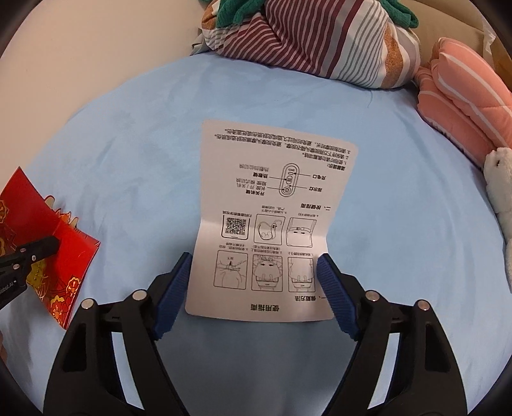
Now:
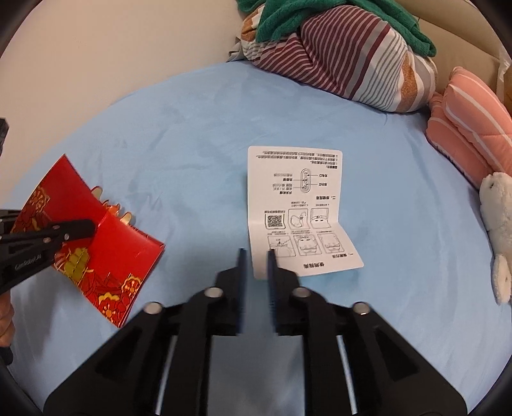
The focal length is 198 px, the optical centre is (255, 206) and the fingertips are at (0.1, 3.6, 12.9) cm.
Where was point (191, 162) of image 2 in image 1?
[136, 170]
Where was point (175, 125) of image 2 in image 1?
[125, 131]
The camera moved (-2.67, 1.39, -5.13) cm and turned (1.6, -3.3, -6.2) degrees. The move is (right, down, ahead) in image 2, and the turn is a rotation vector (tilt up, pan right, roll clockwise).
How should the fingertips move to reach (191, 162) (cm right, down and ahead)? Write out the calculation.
In image 1: (136, 170)
Lens distortion: too large to triangulate
Depth ≈ 22.0 cm
Right of the camera ≈ -7.6 cm
Down from the camera ≈ -5.2 cm
Offset = (right, down, depth) − fingertips = (-7.6, -5.2, 22.0) − (0.1, 3.6, 12.9) = (-7.7, -8.8, 9.1) cm
Is that point where the fingertips would close? no
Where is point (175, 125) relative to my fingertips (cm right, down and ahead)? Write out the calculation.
In image 1: (125, 131)
Lens distortion: too large to triangulate
Depth ≈ 27.1 cm
Right of the camera ≈ -12.4 cm
Down from the camera ≈ -12.5 cm
Offset = (right, down, depth) − fingertips = (-12.4, -12.5, 27.1) − (0.1, 3.6, 12.9) = (-12.5, -16.1, 14.2) cm
Is that point where the fingertips would close? no
